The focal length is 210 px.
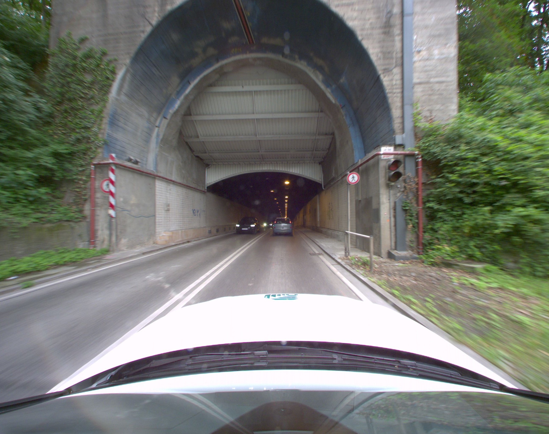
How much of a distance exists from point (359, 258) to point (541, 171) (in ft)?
15.1

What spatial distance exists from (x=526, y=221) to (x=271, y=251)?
24.8 ft

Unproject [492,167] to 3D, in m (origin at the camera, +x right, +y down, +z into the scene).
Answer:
(5.68, -1.27, 5.46)

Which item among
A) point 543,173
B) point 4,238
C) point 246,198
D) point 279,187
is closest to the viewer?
point 4,238

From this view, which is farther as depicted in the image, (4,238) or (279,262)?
(279,262)

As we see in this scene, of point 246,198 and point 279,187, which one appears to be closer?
point 279,187

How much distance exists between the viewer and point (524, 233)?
4.65 m

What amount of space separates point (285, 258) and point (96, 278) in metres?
5.39

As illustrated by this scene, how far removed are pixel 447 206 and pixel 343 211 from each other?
5467mm

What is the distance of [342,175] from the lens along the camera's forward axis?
11325mm

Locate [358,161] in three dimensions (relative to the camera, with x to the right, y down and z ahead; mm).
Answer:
(3407, -2271, 8752)

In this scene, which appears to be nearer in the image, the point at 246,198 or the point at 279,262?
the point at 279,262

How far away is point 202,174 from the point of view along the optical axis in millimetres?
16688

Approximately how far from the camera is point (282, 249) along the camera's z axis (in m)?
9.58

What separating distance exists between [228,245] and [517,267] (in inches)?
412

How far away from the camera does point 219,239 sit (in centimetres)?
1410

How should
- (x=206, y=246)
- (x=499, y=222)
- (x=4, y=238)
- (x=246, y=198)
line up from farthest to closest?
1. (x=246, y=198)
2. (x=206, y=246)
3. (x=499, y=222)
4. (x=4, y=238)

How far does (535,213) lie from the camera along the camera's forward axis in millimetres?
4704

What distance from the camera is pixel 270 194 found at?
32.5m

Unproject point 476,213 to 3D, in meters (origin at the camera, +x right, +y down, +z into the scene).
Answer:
(5.47, -0.06, 5.66)

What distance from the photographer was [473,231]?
5655 millimetres

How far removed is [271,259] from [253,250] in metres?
2.54

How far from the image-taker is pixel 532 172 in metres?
5.00
